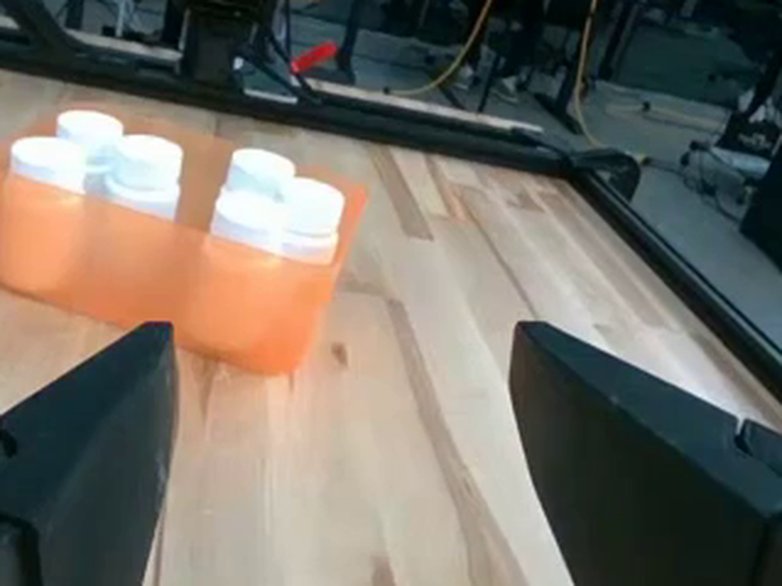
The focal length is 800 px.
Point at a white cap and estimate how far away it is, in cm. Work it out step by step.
Pixel: (42, 158)
Edges: (10, 151), (83, 170)
Apparent size = sqrt((83 - 10)^2 + (170 - 151)^2) = 75 px
Physical size: about 3.5 cm
Depth = focal length * physical size / apparent size = 800 * 3.5 / 75 = 37.3 cm
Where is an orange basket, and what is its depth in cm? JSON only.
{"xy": [131, 268], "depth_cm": 38.1}
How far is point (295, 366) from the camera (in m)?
0.395
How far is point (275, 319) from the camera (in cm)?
37.3
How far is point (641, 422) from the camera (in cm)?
7.6
